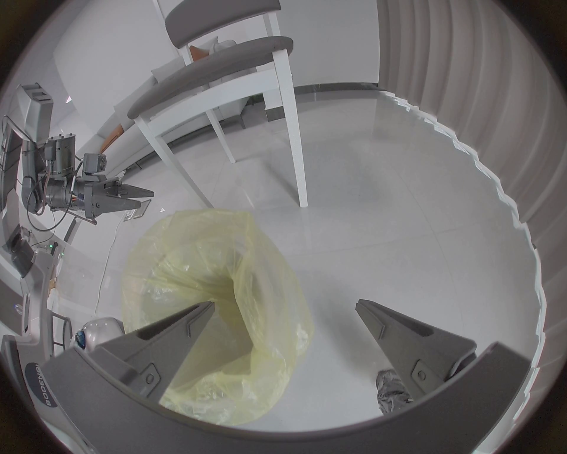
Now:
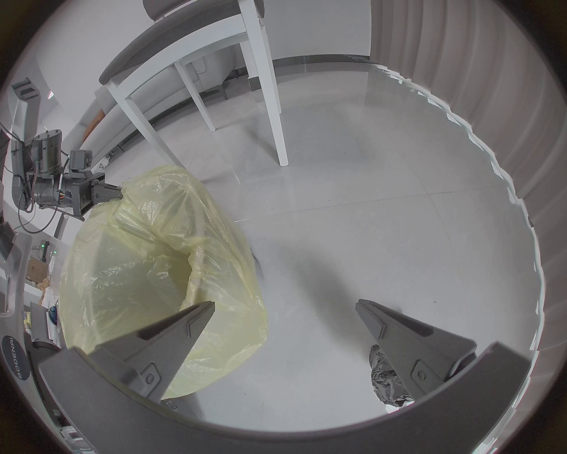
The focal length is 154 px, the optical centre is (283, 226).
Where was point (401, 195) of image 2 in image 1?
[409, 235]
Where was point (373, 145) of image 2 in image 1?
[384, 185]
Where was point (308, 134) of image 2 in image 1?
[324, 173]
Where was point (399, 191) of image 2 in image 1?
[407, 231]
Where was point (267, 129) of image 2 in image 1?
[285, 166]
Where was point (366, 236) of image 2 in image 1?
[376, 275]
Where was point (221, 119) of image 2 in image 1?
[240, 151]
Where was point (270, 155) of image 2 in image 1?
[289, 193]
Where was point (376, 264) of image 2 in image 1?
[385, 301]
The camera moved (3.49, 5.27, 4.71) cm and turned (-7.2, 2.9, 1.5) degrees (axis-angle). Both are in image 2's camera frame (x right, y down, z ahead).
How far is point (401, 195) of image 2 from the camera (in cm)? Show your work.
Same point in image 1: (409, 235)
Lens distortion: too large to triangulate
Depth ≈ 34.4 cm
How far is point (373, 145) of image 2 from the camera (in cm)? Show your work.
Same point in image 1: (384, 185)
Lens distortion: too large to triangulate
Depth ≈ 43.5 cm
